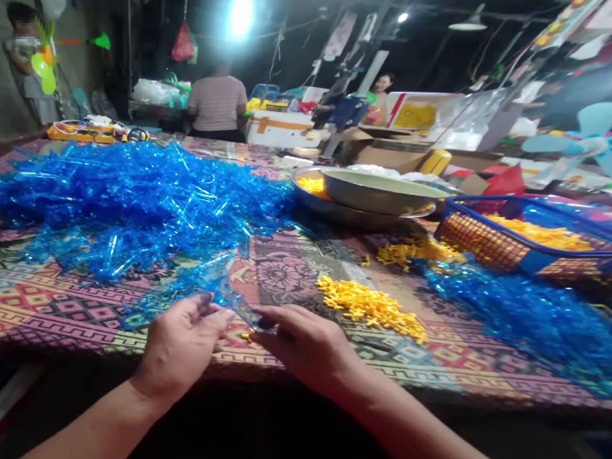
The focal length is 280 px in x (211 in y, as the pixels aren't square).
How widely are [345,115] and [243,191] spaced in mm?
723

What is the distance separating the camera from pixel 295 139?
255.0cm

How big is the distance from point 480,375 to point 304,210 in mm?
485

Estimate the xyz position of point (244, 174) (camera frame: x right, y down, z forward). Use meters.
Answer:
(-0.157, -0.191, 0.741)

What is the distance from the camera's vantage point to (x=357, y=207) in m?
0.69

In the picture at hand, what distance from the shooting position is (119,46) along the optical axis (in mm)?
4564

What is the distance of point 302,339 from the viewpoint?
27.0cm

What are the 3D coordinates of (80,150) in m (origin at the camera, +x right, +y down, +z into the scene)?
(-0.455, -0.227, 0.479)

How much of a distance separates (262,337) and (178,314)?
0.323ft

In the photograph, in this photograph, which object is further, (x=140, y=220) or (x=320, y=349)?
(x=140, y=220)

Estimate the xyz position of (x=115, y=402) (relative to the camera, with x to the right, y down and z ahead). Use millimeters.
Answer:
(-138, 178, 172)

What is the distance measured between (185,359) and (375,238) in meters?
0.63

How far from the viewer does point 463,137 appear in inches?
61.58

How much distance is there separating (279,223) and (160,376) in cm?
53.4

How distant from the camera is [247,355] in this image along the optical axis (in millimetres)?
329

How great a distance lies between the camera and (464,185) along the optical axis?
45.60 inches

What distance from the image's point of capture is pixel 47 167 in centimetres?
43.4

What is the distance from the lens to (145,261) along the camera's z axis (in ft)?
1.34

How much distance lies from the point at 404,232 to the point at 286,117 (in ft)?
6.89
